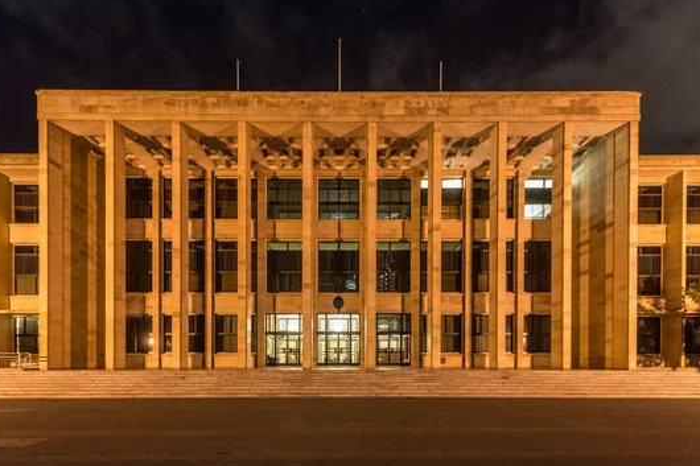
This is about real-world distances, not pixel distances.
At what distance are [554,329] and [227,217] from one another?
70.8ft

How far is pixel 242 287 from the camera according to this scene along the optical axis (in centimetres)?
2499

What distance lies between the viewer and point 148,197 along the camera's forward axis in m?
30.6

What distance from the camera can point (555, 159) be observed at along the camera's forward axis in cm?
2674

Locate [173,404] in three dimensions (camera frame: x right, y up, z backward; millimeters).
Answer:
(-7227, -7039, -18163)

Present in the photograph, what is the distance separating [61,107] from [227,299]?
1464 centimetres

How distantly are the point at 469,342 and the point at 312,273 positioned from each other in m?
11.7

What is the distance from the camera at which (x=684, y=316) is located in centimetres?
2907

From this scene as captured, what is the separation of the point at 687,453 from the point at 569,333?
14.2 meters

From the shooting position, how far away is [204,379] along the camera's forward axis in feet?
71.0

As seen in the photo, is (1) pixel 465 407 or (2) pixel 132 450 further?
(1) pixel 465 407

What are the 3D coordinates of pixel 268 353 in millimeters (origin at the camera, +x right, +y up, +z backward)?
(-5341, -7901, -29318)

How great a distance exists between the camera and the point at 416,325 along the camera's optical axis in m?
28.6

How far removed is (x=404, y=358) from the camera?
97.2 ft

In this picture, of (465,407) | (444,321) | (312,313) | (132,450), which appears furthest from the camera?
(444,321)

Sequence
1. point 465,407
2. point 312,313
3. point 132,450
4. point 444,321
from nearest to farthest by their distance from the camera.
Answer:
point 132,450, point 465,407, point 312,313, point 444,321

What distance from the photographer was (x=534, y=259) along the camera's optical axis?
3062 cm

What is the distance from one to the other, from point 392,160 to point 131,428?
72.7 ft

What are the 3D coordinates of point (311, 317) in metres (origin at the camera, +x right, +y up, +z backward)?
(-2.19, -4.75, -25.15)

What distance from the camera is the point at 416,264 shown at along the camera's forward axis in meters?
28.9

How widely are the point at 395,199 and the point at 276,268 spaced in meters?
9.38

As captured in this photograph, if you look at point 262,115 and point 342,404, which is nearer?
point 342,404

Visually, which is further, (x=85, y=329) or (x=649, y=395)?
(x=85, y=329)
